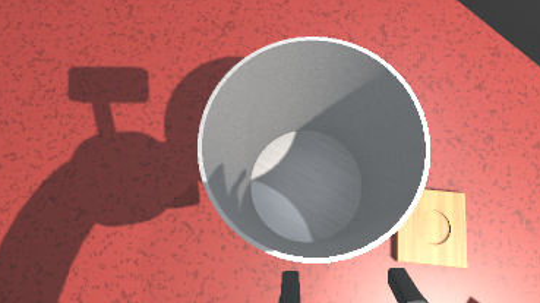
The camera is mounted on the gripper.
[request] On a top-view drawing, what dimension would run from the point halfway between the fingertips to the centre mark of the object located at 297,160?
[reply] 7.0 cm
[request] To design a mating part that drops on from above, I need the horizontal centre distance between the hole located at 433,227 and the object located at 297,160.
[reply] 13.3 cm
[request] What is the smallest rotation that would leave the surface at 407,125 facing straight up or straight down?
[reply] 89 degrees
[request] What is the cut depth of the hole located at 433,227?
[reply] 0.3 cm
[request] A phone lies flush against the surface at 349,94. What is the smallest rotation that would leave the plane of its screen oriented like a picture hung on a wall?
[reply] 2 degrees
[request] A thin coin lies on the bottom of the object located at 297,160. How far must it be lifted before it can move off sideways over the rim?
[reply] 18.6 cm
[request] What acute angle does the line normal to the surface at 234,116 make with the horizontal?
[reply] 2 degrees
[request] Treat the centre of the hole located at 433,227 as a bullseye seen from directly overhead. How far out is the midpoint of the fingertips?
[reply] 12.0 cm
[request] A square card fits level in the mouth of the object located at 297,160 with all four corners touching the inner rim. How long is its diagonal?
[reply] 13.0 cm
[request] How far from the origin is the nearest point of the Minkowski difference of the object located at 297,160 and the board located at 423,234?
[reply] 3.2 cm
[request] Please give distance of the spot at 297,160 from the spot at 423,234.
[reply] 14.6 cm
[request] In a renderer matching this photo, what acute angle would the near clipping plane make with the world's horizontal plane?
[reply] 13 degrees
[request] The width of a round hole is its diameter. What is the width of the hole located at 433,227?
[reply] 3.4 cm
